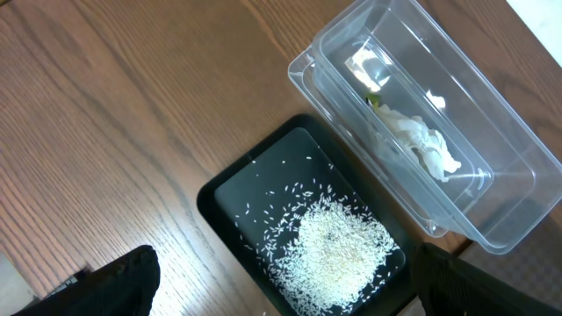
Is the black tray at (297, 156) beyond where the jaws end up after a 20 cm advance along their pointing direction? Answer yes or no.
yes
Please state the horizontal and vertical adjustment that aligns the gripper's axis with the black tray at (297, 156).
Move 1.9 cm to the right and 10.2 cm down.
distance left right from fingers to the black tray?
1.9 cm to the right or so.
